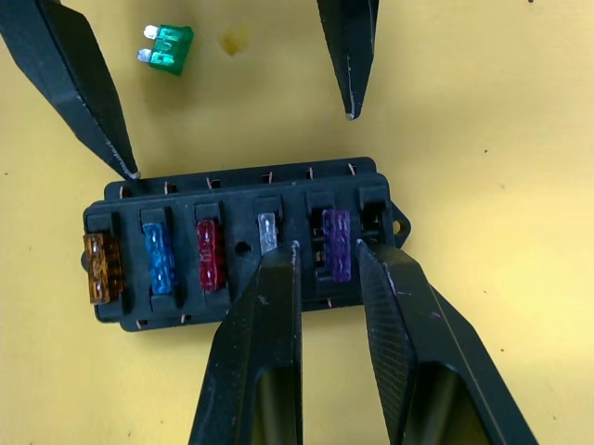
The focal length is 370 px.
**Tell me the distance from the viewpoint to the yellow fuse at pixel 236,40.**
around 14.1 cm

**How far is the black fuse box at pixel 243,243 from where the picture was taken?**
around 10.8 cm

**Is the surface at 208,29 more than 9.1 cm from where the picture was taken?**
yep

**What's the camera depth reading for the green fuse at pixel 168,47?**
around 13.2 cm

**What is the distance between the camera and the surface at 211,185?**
around 12.2 cm

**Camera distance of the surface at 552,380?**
around 12.7 cm

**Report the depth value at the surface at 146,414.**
around 12.4 cm

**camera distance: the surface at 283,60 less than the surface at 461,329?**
nope

